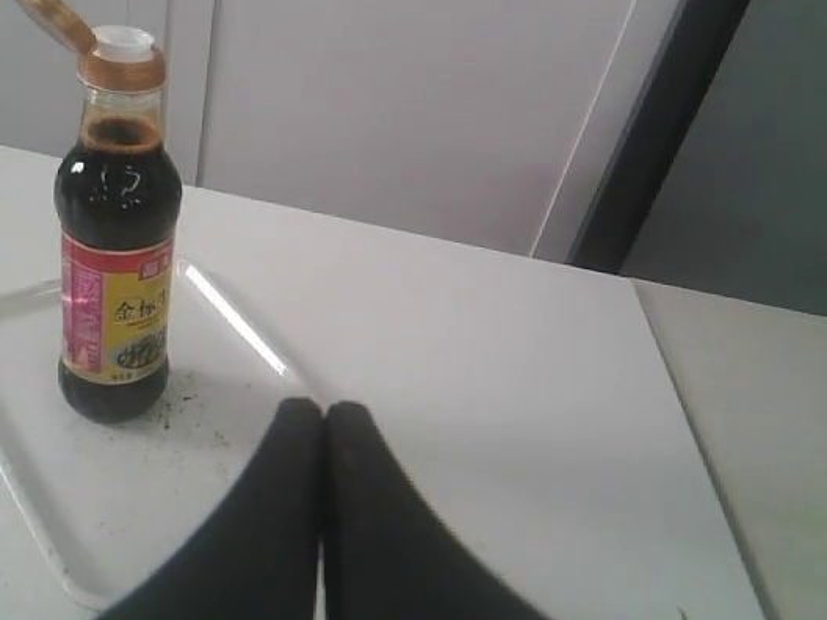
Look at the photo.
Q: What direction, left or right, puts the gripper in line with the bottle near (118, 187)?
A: Hmm, left.
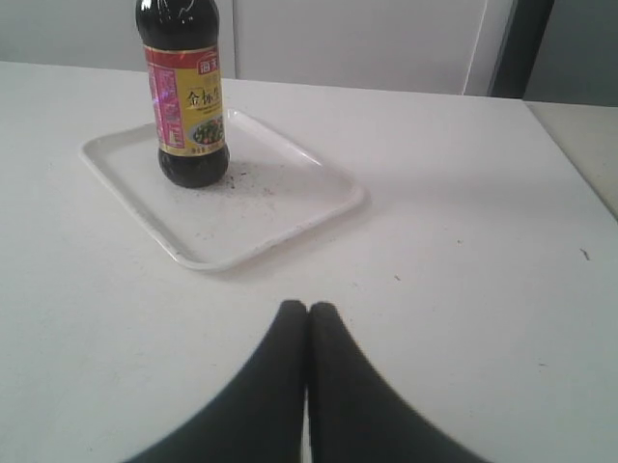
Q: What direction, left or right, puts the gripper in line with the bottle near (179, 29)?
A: Hmm, left.
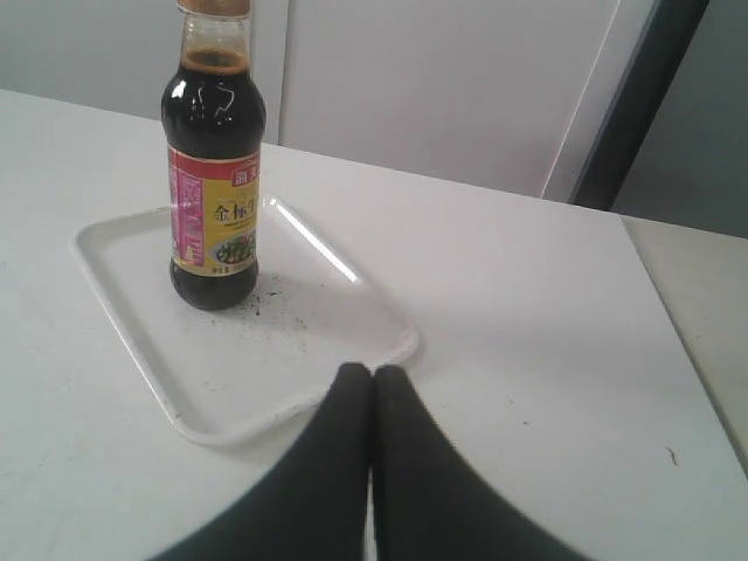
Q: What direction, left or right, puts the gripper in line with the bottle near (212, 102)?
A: Hmm, left.
